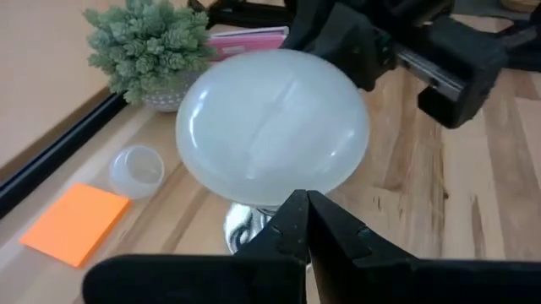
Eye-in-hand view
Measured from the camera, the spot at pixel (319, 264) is 8.2 cm away.
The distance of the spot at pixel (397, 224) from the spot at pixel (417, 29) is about 18.9 cm.
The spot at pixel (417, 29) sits 15.1 cm from the camera.
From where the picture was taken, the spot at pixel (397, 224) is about 27.2 cm away.
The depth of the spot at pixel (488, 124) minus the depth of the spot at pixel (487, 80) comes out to 23.0 cm.
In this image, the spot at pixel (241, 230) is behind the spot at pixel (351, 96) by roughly 12.4 cm.
